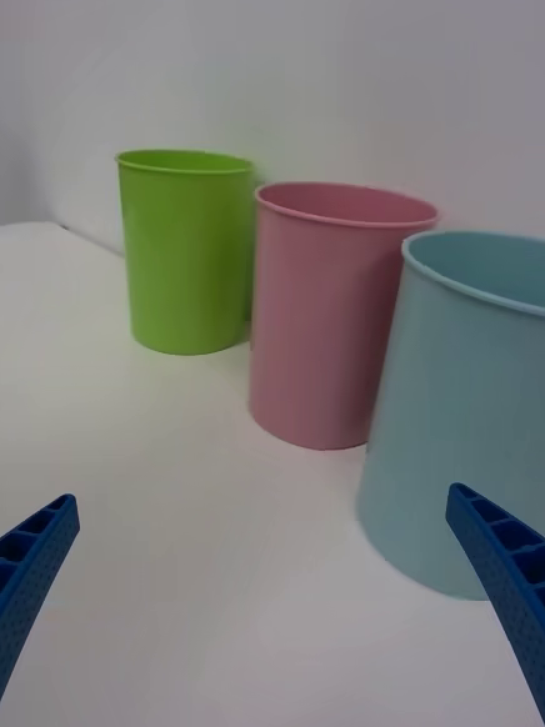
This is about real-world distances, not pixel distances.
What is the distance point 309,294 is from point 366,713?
28.4cm

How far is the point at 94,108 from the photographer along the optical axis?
0.82 m

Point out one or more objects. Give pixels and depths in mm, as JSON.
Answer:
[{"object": "pink bin", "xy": [326, 322], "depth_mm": 407}]

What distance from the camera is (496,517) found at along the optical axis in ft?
0.43

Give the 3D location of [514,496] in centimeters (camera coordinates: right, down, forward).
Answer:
(14.5, 8.0, 29.6)

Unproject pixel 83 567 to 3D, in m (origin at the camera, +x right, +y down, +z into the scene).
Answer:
(-0.133, 0.144, 0.339)

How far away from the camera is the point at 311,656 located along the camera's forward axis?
30.1cm

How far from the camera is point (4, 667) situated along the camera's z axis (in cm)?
9.4

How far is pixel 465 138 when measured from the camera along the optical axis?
442mm

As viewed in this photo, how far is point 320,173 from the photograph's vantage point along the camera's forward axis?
0.56 m

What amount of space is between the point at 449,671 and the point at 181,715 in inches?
6.41

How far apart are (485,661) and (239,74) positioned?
2.077 feet

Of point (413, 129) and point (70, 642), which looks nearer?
point (70, 642)

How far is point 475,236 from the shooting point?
0.37m

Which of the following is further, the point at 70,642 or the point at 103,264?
the point at 103,264

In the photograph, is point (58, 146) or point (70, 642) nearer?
point (70, 642)

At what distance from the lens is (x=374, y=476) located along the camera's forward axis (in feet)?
1.21

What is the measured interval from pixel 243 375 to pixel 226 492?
191 mm
